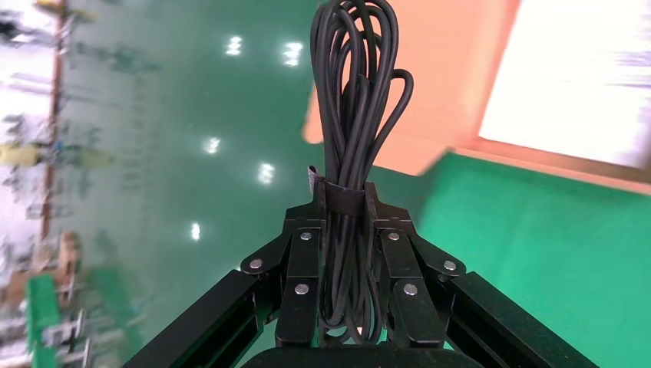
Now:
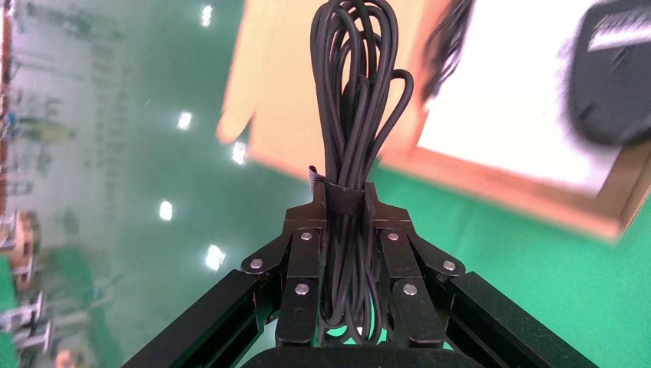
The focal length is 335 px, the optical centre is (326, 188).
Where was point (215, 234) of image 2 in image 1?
hidden
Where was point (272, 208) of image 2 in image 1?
hidden
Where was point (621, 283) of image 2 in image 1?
out of view
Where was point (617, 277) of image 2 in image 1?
out of view
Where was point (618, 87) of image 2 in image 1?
out of view
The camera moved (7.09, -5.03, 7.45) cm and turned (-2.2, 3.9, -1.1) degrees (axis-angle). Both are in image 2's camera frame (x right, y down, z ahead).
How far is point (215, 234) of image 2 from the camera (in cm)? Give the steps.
Match in image 1: hidden, so can't triangulate
Depth ≈ 51.7 cm
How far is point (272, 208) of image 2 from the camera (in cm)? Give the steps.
Match in image 1: hidden, so can't triangulate
Depth ≈ 43.1 cm
